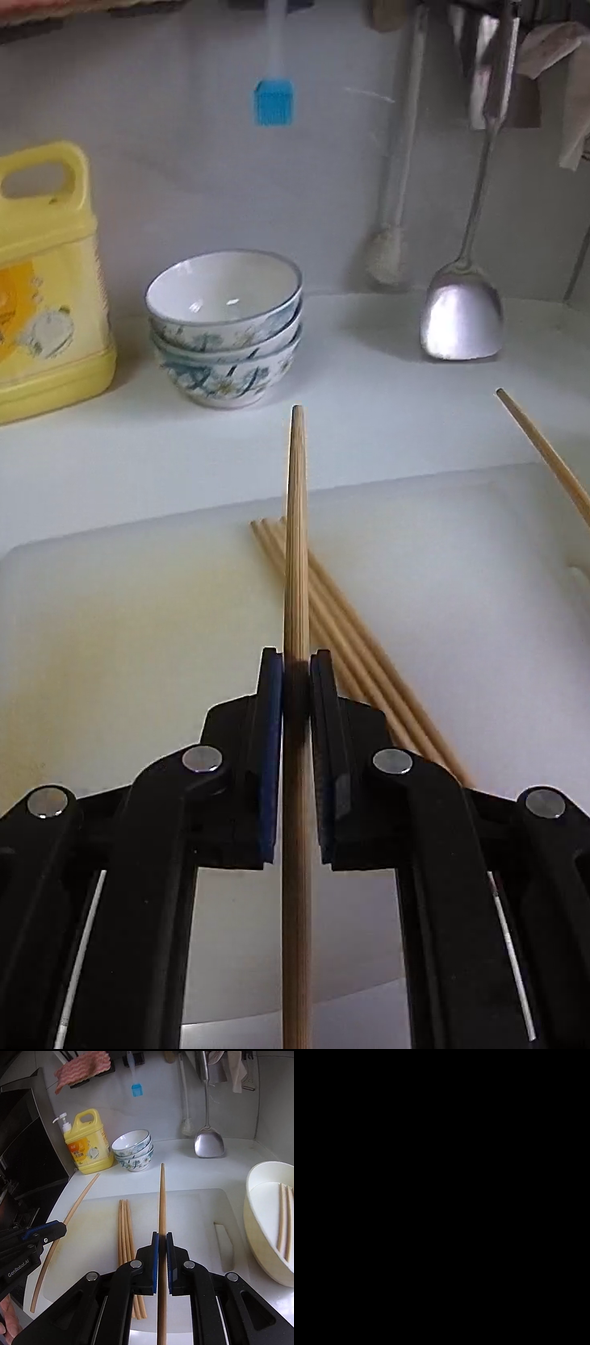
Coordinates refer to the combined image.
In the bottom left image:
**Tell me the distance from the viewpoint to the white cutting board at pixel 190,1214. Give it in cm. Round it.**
25 centimetres.

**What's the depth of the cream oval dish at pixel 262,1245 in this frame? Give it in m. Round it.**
0.13 metres.

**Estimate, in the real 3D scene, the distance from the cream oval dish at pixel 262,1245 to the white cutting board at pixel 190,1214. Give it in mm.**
147 millimetres.

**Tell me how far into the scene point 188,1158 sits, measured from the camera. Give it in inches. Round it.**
16 inches.

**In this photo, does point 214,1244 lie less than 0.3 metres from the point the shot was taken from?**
Yes.

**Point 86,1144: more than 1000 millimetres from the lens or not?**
No.

